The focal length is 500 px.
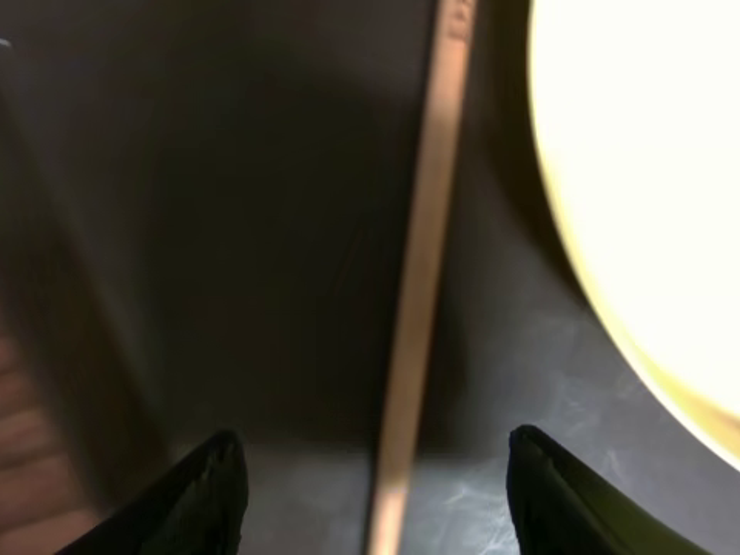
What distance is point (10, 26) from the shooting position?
0.11 metres

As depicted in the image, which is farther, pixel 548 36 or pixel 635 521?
pixel 548 36

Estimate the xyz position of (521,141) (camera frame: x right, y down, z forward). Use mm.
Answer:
(34, -30, 111)

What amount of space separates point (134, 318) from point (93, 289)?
0.01 meters

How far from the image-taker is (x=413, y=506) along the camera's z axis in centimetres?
11.6

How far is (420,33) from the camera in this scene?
0.11 meters

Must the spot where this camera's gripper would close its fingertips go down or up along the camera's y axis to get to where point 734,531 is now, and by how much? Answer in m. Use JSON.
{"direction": "down", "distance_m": 0.024}

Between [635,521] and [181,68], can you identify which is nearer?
[635,521]

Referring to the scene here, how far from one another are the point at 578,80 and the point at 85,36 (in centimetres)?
11.0

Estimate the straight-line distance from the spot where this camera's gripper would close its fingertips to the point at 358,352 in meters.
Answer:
0.03

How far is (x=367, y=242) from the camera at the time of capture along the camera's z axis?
11.3 cm

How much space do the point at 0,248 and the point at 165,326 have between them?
0.143ft

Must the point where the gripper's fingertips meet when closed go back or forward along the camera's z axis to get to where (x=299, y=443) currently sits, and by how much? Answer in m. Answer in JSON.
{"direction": "forward", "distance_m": 0.021}

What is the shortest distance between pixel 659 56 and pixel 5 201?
0.15 meters

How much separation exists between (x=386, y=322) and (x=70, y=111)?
0.287 feet

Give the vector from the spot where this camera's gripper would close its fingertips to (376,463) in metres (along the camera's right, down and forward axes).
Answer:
(0.003, 0.009, 0.021)

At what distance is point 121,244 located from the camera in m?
0.12

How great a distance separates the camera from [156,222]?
11.5 cm

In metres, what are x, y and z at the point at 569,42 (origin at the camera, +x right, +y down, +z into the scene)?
(0.041, -0.048, 0.102)

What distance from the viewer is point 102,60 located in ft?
0.37

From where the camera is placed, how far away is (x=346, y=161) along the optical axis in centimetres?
11.3

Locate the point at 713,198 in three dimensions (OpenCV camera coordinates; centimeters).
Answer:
(7.3, -1.7, 10.6)

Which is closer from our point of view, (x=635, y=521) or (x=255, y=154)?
(x=635, y=521)

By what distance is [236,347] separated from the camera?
0.12 metres
